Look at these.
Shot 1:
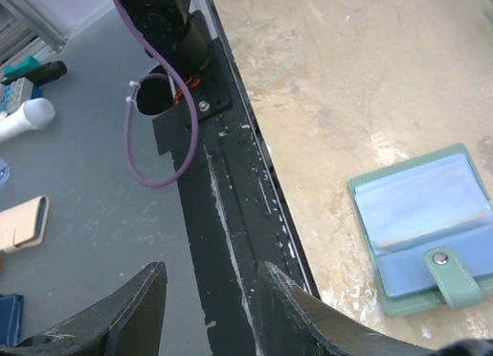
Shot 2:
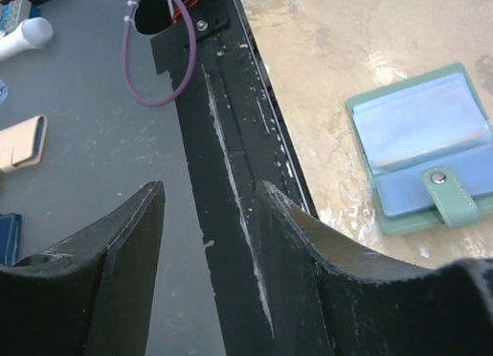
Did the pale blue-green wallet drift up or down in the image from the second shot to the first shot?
Down.

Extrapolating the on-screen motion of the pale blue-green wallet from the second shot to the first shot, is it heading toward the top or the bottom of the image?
The bottom.

